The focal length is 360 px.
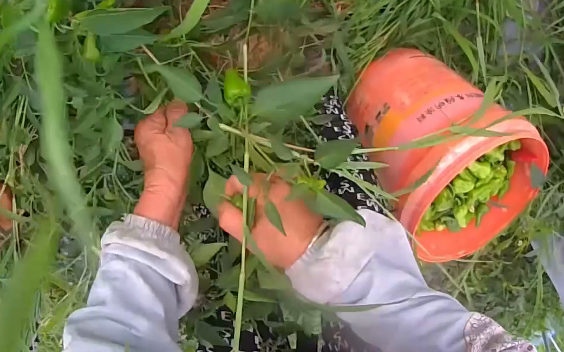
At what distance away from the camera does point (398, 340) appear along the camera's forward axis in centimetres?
28.3

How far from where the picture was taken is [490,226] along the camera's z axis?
0.666m

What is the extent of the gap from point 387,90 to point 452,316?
1.574ft

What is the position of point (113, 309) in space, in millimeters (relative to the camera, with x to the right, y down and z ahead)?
(-146, 118, 276)

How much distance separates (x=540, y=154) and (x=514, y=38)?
31.1cm

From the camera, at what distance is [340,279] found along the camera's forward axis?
11.75 inches

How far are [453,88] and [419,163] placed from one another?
0.521 feet

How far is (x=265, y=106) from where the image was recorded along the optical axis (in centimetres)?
31.8

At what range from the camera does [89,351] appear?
0.795ft

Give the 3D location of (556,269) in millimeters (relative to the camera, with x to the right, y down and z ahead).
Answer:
(842, 310, 857)

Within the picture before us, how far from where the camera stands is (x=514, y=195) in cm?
63.9

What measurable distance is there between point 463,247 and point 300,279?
19.86 inches

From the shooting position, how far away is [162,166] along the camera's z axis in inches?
13.60

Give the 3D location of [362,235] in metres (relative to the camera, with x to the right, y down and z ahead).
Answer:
(0.070, 0.053, 0.309)

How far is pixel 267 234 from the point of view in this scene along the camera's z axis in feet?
1.056

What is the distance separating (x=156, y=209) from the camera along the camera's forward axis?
33.7cm

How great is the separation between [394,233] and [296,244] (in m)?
0.098
